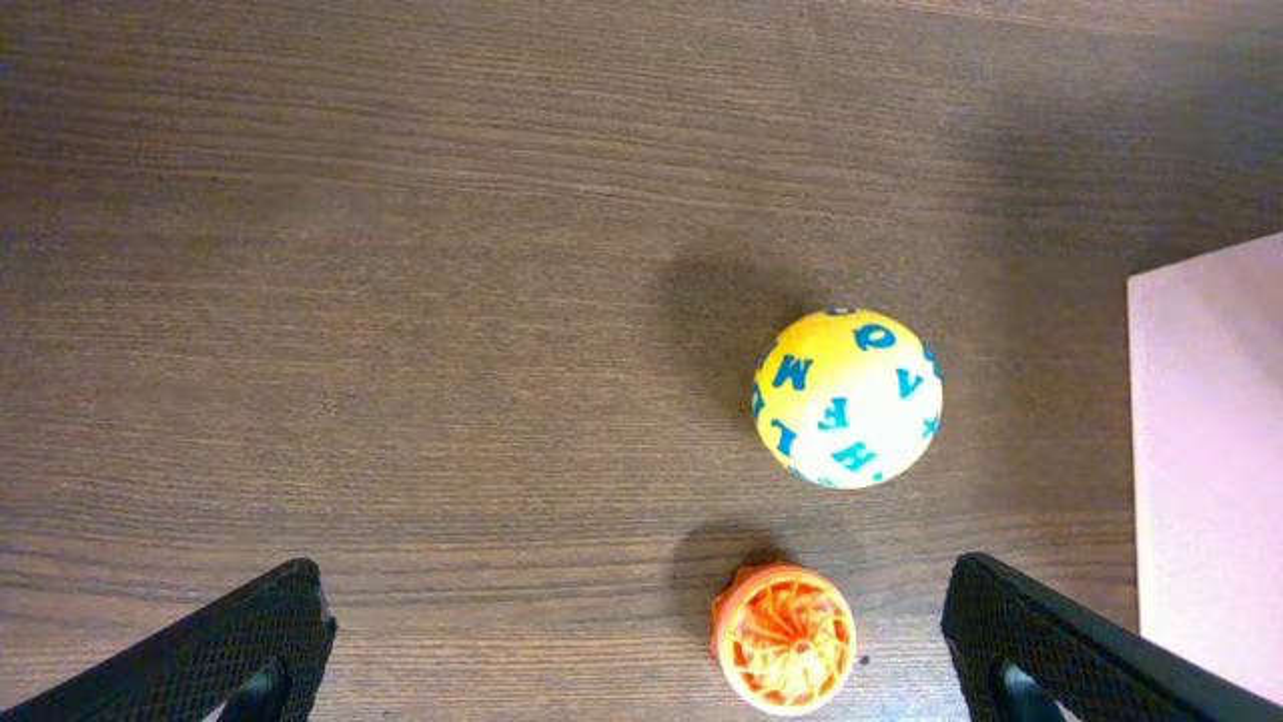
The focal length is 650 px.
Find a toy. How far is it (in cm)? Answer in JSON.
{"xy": [782, 612], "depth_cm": 23.8}
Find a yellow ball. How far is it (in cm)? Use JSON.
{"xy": [848, 392], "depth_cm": 21.1}
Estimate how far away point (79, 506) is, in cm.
23.3
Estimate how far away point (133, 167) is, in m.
0.251
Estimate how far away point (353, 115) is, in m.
0.265
